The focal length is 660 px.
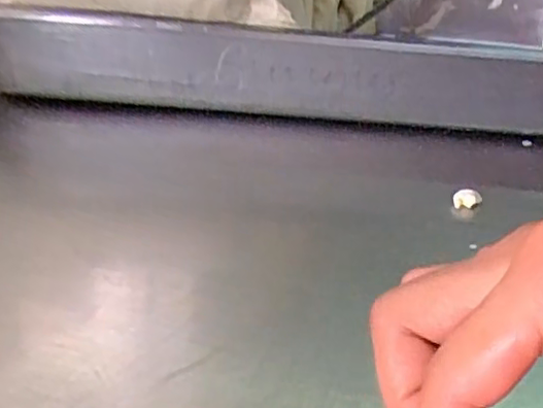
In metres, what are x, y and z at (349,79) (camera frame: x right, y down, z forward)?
(0.053, -0.082, 0.447)

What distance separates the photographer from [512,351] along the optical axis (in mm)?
144

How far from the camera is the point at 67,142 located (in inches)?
19.46

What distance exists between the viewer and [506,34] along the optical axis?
2.337 ft

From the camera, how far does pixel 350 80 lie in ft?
1.470

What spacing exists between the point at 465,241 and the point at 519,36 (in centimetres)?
39.1

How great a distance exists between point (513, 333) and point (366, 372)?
0.375 m

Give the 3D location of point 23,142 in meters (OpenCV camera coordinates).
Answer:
(-0.167, -0.041, 0.500)

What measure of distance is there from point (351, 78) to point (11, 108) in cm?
23.2

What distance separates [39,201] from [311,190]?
0.669ft

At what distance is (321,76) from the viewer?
1.475 feet

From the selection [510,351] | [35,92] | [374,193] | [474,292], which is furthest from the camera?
[35,92]

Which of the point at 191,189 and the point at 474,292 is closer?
the point at 474,292

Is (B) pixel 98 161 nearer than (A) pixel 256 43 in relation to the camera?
No

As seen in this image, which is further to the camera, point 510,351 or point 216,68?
point 216,68

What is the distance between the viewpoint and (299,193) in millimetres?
450

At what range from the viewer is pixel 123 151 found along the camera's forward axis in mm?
488

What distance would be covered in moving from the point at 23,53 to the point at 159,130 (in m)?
0.094

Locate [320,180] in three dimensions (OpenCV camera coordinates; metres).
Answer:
(0.032, -0.015, 0.427)

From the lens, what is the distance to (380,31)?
0.735 metres

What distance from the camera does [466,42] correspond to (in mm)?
697

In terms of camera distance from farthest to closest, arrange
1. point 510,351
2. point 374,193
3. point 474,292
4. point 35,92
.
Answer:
point 35,92 → point 374,193 → point 474,292 → point 510,351

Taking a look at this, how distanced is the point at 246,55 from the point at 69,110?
132mm
